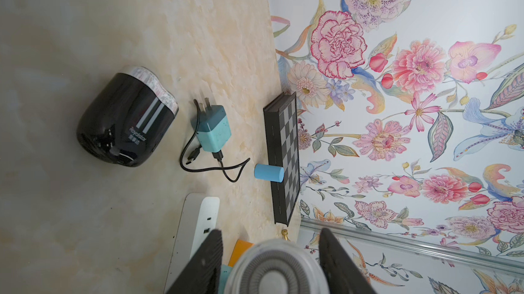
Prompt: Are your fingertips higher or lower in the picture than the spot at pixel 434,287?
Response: Higher.

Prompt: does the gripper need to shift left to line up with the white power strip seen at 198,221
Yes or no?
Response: Yes.

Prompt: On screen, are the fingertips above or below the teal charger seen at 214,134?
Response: Below.

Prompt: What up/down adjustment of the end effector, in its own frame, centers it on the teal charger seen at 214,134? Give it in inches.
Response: 1.3 inches down.

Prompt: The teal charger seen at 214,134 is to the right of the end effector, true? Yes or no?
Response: No.

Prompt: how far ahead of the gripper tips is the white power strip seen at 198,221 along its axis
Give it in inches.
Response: 4.0 inches.

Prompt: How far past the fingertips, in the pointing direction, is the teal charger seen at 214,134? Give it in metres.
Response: 0.156 metres.

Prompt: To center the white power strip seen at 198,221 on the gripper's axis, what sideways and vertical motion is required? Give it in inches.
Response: 3.3 inches to the left, 4.4 inches down.

